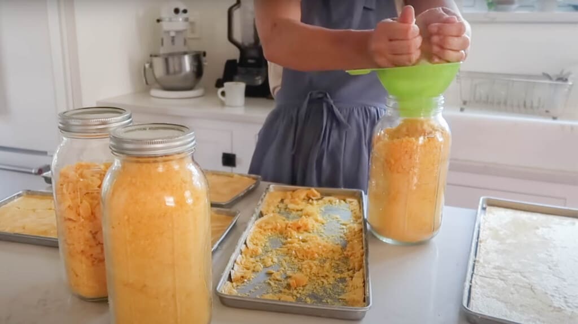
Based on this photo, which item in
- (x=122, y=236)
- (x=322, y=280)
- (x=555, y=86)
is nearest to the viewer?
(x=122, y=236)

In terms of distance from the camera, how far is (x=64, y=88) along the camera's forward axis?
1.71 m

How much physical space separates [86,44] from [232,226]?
1.31m

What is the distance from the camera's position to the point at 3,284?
1.81 ft

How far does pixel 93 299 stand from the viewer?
1.71 ft

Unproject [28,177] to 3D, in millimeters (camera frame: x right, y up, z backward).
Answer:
(-961, -57, -1799)

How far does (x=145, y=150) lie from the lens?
0.41 metres

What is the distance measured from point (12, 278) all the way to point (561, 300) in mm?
626

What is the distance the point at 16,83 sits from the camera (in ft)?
5.62

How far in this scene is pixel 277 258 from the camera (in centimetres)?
62

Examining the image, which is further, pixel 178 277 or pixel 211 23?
pixel 211 23

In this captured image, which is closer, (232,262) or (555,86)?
(232,262)

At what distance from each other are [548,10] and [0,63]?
195cm

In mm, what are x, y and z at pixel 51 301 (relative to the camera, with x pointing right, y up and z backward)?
(-254, -149, -521)

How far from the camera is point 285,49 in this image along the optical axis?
2.54 ft

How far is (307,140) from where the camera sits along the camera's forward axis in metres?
1.00

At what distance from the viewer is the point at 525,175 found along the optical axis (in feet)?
4.68

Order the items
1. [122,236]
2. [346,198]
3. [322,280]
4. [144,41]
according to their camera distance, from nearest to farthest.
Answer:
[122,236] → [322,280] → [346,198] → [144,41]

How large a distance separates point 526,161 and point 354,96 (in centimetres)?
71

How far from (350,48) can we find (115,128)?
0.35m

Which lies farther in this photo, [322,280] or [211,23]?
[211,23]

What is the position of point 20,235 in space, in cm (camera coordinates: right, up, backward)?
(-36, -10, -65)

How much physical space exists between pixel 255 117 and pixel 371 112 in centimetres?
66
